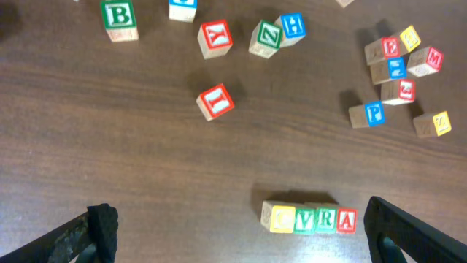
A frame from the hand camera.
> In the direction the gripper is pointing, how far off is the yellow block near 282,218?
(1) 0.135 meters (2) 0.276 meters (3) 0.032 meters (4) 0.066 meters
1
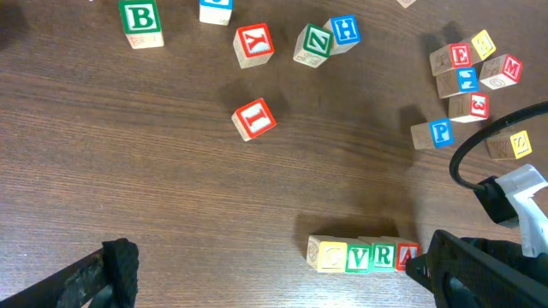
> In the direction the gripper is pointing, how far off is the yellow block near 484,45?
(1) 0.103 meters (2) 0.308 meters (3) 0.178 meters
2
